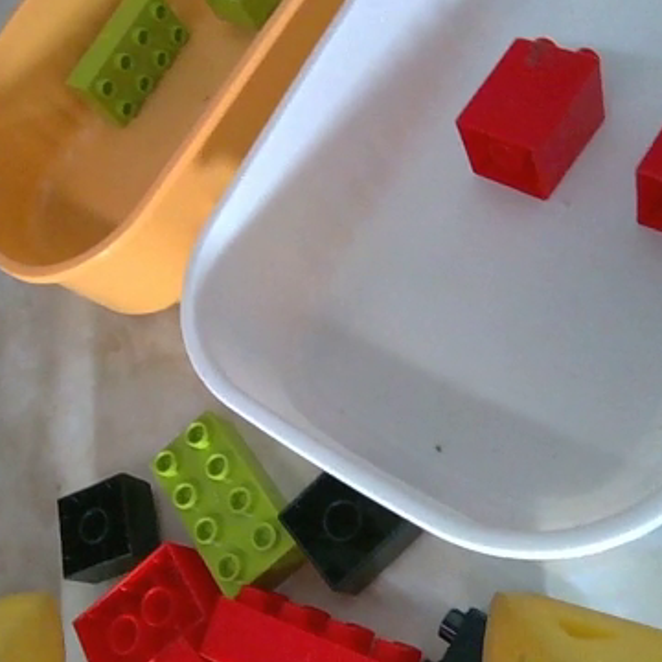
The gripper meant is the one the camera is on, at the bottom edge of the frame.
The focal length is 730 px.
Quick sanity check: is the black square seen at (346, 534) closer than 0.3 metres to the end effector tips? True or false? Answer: True.
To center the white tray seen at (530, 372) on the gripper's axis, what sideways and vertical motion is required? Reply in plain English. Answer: The gripper should go 0.086 metres right and 0.036 metres down.
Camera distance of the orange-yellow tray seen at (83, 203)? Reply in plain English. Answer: 0.373 metres, roughly.
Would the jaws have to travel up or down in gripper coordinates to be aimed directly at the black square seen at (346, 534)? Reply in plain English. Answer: Move the gripper down.
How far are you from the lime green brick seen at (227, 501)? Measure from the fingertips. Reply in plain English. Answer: approx 0.157 metres
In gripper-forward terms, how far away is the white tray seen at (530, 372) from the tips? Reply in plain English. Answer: 0.144 metres from the fingertips.
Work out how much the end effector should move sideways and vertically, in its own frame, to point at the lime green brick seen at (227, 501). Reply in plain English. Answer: Move 0.015 metres left and 0.080 metres down.
